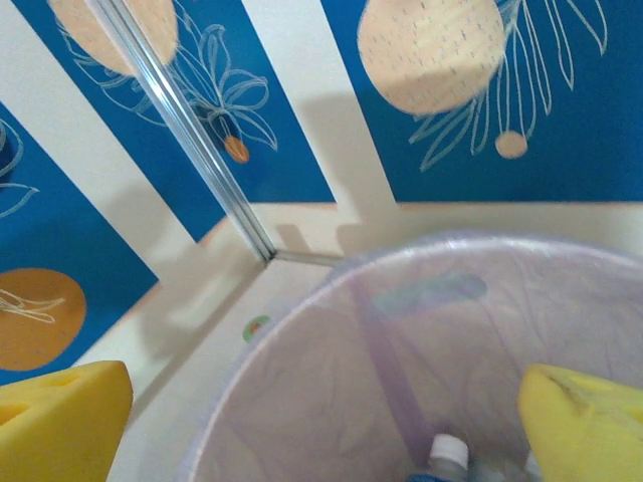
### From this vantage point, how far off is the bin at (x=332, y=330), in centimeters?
Roughly 26.8 centimeters.

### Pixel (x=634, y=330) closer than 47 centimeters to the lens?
yep

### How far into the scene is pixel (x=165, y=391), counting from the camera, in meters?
Pixel (x=165, y=391) sits about 0.717 meters away.

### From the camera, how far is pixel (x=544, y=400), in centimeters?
Depth: 8.5 centimeters.

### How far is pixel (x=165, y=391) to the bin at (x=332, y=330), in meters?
roughly 0.576 meters

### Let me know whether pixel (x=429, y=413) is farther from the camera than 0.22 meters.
yep

